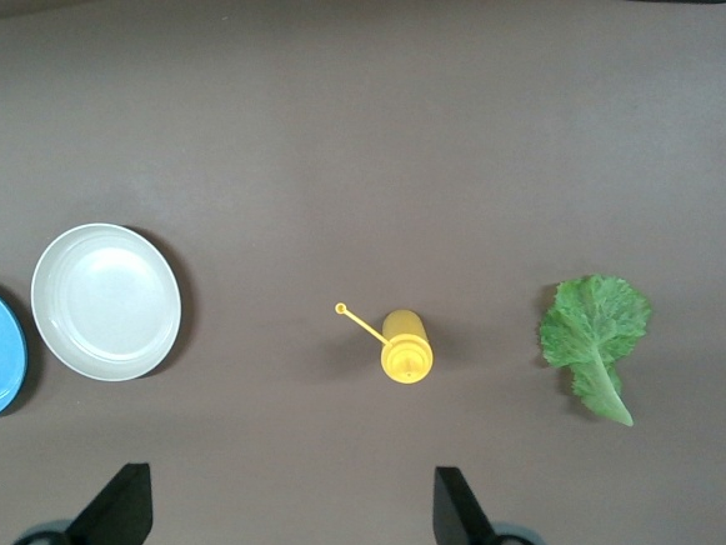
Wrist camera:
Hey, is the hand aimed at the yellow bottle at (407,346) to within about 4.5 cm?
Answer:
no
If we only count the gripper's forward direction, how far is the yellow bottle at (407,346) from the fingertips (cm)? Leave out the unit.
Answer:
27.5
